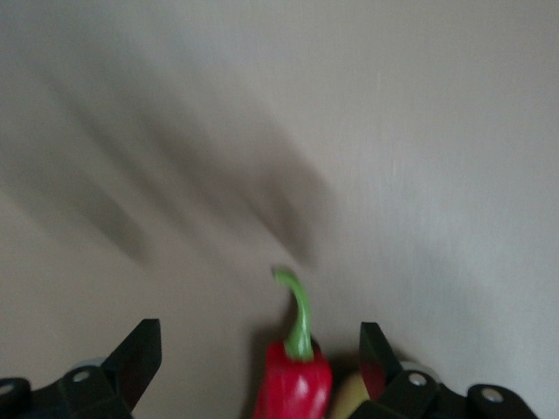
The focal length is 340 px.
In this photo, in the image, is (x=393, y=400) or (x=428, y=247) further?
(x=428, y=247)

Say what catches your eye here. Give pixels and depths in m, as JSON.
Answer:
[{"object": "chili", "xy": [293, 388], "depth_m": 0.192}]

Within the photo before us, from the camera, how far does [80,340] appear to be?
0.21 metres

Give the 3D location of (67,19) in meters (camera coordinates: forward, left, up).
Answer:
(0.153, 0.098, 0.088)

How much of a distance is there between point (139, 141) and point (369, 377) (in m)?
0.15

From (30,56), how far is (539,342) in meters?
0.33

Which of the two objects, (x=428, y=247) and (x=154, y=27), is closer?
(x=154, y=27)

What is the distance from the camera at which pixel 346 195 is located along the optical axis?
0.18 m

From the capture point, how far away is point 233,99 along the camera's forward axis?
0.545ft

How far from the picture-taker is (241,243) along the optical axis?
7.58 inches

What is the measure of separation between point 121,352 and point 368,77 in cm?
15.8

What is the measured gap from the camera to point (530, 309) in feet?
0.69

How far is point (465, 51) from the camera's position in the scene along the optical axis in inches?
6.29

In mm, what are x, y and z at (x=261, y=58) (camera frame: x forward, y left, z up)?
(160, 10, 73)

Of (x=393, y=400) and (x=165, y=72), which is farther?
(x=165, y=72)

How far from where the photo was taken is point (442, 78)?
6.44 inches

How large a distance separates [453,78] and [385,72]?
34 millimetres

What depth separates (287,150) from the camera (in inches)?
6.88
